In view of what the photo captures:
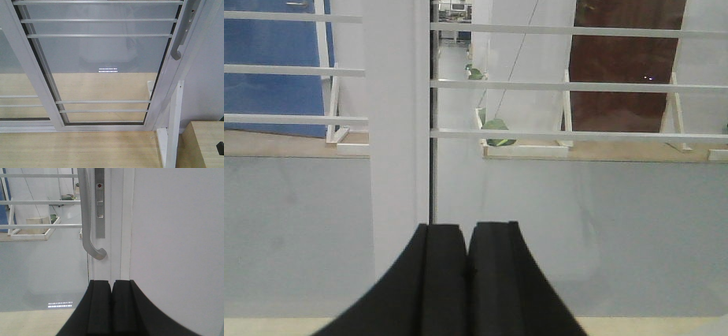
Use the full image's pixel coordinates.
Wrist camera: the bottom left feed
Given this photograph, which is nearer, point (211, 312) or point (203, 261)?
point (203, 261)

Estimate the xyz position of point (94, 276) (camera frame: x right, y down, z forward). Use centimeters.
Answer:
(-5.2, 9.1, 52.5)

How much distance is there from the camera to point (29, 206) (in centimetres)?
50.1

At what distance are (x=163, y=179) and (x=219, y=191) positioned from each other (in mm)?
166

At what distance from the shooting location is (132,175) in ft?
1.41

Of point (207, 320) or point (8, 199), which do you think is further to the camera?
point (207, 320)

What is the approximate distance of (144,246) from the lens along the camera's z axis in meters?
0.51

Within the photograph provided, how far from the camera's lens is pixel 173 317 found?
2.137ft

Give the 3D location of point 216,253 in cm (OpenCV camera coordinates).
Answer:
(33.4, 2.3, 55.6)

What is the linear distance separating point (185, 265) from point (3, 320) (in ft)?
4.24

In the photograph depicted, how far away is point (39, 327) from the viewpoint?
1169 mm

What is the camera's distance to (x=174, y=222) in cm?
49.9

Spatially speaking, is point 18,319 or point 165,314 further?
point 18,319

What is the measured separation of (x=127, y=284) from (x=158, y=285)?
503 mm

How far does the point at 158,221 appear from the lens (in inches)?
19.30

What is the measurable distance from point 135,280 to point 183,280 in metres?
0.17

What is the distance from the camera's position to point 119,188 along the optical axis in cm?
43.5
